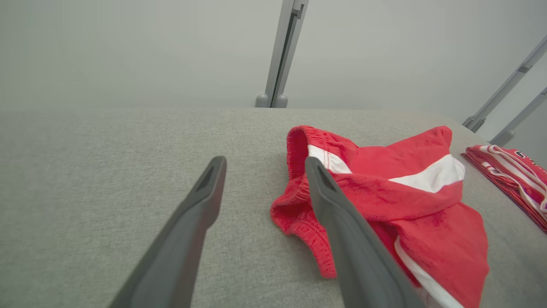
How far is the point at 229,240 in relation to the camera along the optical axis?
0.628 ft

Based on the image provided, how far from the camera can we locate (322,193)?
0.261ft

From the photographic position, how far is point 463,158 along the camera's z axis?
37.5 centimetres

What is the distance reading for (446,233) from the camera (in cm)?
18.4

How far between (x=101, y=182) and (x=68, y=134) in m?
0.113

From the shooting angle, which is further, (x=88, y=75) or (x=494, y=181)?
(x=88, y=75)

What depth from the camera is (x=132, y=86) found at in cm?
56.9

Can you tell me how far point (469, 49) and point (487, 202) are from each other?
743 mm

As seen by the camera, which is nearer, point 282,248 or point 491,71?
point 282,248

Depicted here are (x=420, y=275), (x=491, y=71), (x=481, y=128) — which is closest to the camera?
(x=420, y=275)

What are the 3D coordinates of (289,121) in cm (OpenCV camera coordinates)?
(2.9, -4.5, 36.7)

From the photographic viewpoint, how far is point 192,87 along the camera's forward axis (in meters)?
0.613

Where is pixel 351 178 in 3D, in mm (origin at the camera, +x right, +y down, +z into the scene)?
(64, 25, 170)

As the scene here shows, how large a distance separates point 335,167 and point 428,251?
0.311ft

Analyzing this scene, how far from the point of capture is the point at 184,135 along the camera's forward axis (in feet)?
0.964

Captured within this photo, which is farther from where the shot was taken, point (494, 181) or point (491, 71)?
point (491, 71)

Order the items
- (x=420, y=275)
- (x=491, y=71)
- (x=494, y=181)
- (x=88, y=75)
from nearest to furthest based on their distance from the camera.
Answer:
(x=420, y=275)
(x=494, y=181)
(x=88, y=75)
(x=491, y=71)

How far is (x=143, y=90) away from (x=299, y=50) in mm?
460

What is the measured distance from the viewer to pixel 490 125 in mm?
1025

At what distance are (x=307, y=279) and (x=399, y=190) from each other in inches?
4.47

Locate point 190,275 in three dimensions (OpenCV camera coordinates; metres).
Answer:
(-0.025, 0.039, 0.064)

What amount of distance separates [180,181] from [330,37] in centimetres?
58.3

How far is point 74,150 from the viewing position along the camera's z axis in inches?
9.52
